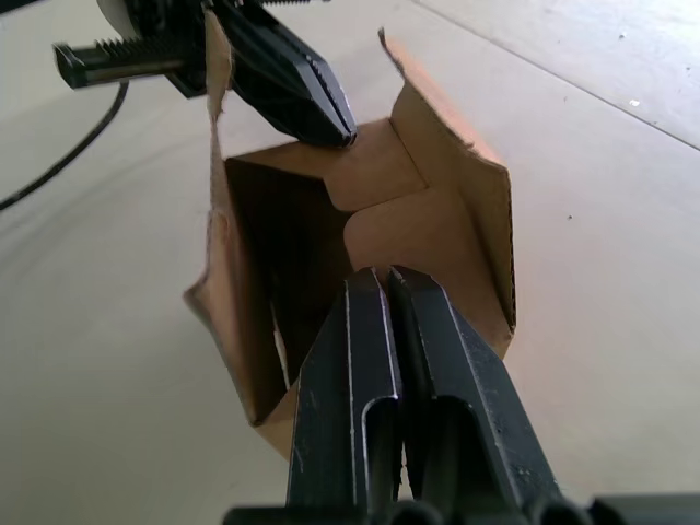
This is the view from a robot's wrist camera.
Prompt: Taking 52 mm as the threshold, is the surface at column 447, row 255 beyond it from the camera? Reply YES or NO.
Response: YES

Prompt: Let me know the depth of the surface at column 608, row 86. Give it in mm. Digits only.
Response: 250

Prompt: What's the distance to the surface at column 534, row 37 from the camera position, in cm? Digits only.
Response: 29.2

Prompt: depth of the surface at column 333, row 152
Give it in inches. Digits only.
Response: 5.8

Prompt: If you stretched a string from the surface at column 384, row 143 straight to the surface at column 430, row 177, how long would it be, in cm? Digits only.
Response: 2.5

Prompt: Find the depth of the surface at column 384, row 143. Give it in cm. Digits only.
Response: 14.6

